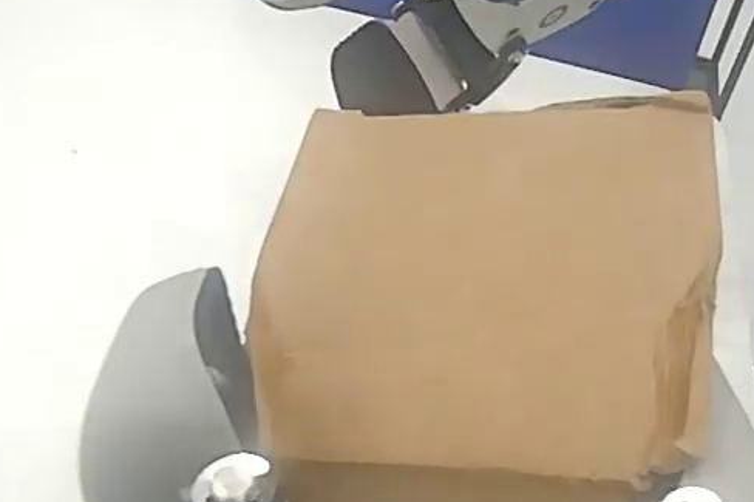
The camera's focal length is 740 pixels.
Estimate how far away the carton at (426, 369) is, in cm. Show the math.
True span ≈ 6.4 cm
Edges: (252, 369), (717, 369)
Span in pixels = 717 - 252 = 465 px
Distance = focal length * true span / span in pixels = 740 * 6.4 / 465 = 10.2 cm
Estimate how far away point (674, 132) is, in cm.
11.9
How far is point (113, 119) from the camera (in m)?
0.386
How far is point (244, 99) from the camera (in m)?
0.419
